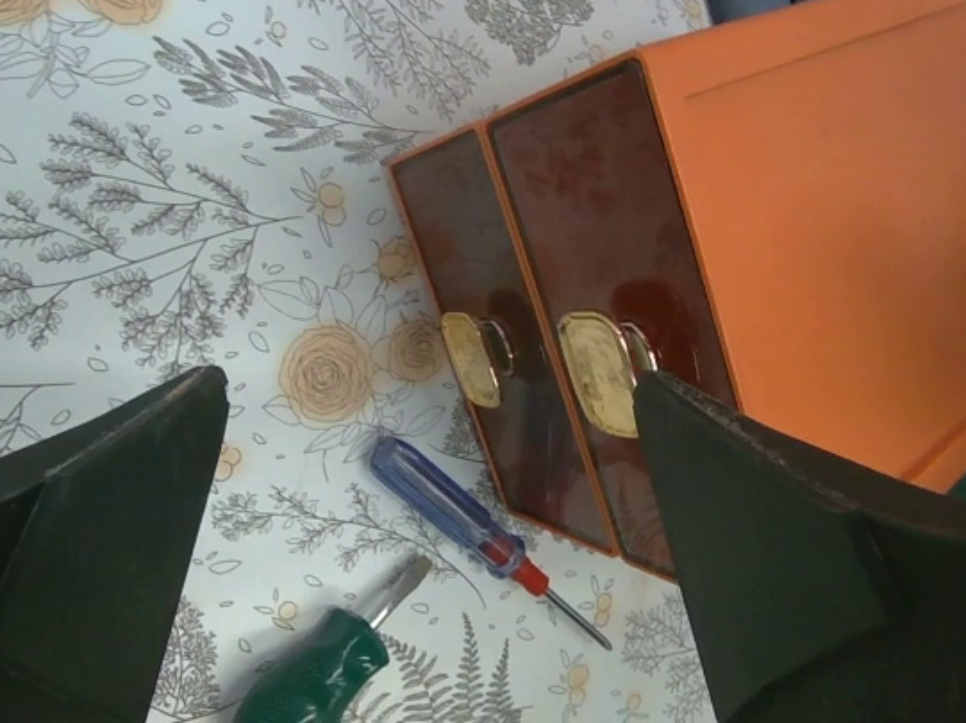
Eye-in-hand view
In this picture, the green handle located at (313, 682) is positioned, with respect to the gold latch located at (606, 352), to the left.
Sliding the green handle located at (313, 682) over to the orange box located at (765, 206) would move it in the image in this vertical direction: up.
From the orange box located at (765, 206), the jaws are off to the left as seen in the photo.
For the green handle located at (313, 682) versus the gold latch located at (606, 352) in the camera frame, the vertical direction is down.
